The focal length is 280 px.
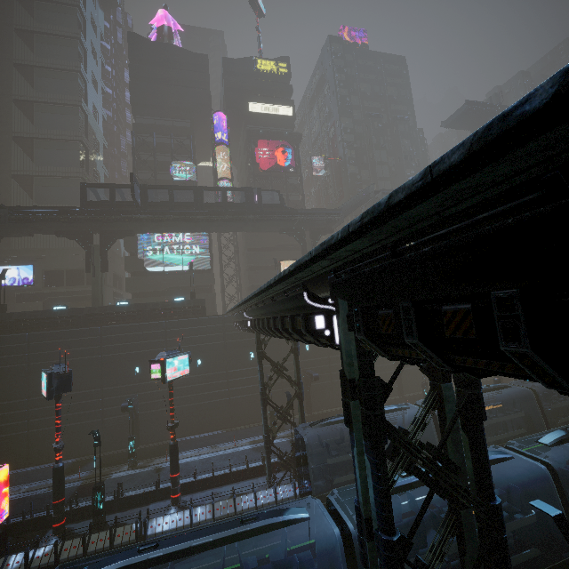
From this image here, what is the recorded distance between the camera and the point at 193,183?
4194 cm

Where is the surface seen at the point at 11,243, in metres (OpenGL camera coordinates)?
(-38.68, 5.85, -40.25)

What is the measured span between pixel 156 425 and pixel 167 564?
15.8 meters

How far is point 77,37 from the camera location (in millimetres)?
46531

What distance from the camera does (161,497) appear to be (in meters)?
18.7

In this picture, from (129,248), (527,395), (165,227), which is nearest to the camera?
(527,395)

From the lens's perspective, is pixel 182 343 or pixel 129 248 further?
pixel 129 248

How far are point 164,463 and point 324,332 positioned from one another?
78.7 ft

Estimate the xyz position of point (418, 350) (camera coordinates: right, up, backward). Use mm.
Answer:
(1830, -906, -3891)

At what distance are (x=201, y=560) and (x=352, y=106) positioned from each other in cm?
6412

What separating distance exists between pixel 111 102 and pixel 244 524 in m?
88.9

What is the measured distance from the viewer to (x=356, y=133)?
53188 millimetres

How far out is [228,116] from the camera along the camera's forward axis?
49094 millimetres

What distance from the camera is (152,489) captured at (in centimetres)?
2008

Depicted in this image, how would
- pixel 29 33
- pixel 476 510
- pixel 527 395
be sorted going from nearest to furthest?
pixel 476 510
pixel 527 395
pixel 29 33

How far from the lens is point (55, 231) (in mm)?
31688

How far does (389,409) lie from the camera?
17109 mm

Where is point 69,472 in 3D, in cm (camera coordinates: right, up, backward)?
(-1794, -1571, -2377)

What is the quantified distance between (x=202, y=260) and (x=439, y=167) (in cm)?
4225

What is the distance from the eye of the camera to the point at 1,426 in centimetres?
2536

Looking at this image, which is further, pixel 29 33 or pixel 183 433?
pixel 29 33

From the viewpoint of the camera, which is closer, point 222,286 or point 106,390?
point 106,390

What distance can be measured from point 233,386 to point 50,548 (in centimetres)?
1773
